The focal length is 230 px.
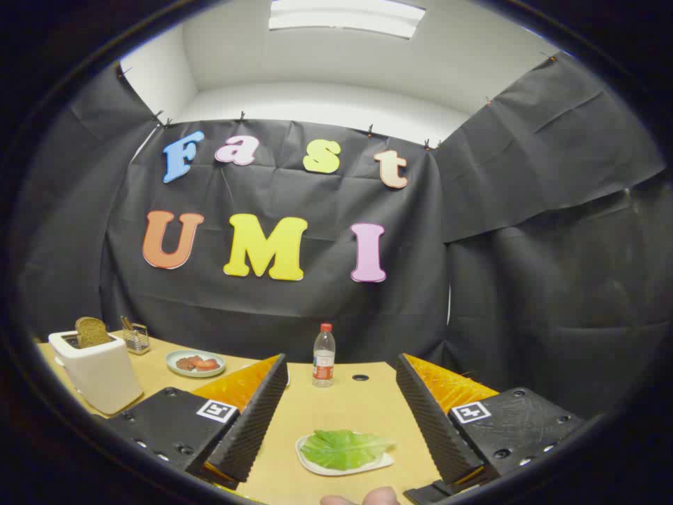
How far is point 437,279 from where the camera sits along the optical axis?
3.314 feet

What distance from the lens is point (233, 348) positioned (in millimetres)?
823

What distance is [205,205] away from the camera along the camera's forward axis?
3.081 ft

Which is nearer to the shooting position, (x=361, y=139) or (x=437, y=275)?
(x=437, y=275)

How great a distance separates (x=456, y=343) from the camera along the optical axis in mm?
855

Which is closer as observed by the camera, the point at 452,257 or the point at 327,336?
the point at 327,336

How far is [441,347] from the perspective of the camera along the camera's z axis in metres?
0.94

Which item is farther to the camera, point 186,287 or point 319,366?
point 186,287

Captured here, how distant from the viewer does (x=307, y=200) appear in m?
1.05

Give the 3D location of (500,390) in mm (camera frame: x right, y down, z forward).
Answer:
(597, 590, 498)

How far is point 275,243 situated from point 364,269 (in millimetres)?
423

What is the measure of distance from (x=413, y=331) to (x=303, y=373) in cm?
57.8

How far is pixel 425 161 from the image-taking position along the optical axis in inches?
46.08

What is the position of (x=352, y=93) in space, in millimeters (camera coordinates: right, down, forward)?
(109, -1595, 1484)

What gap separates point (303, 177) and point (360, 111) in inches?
38.61

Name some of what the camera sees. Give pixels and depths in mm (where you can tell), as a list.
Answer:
- plate [195,372]: 471 mm
- small wire rack [137,338]
- bread slice [91,331]

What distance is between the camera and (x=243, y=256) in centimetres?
93.5

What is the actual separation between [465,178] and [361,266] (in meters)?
0.71
